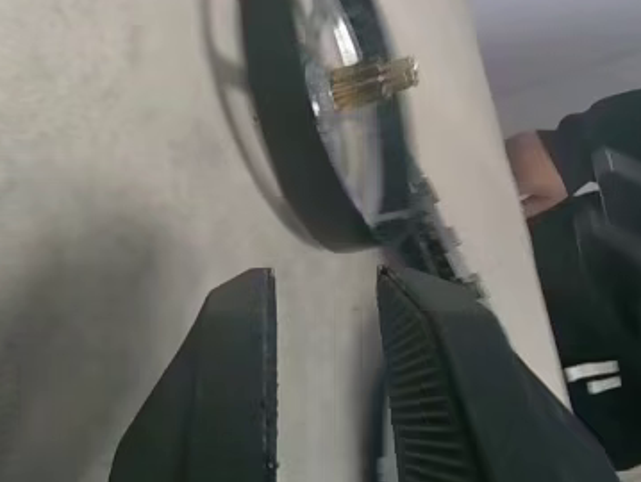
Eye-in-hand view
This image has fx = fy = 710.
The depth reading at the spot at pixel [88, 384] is four inches.
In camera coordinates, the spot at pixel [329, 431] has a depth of six inches.
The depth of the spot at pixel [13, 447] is three inches.
